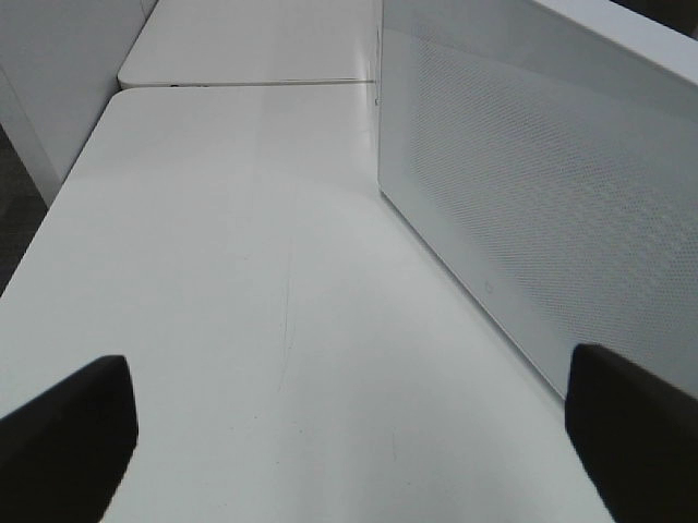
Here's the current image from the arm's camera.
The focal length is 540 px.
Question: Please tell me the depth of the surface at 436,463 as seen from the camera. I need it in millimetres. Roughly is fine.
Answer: 367 mm

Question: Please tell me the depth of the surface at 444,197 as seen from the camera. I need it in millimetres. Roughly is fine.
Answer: 435 mm

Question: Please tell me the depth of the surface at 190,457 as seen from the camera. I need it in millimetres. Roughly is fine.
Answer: 377 mm

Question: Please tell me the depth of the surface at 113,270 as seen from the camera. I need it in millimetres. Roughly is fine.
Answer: 495 mm

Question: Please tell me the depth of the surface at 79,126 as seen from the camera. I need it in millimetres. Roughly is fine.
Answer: 633 mm

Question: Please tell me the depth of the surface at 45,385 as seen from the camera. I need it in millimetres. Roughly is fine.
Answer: 418 mm

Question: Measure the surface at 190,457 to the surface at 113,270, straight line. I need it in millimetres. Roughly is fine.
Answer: 199 mm

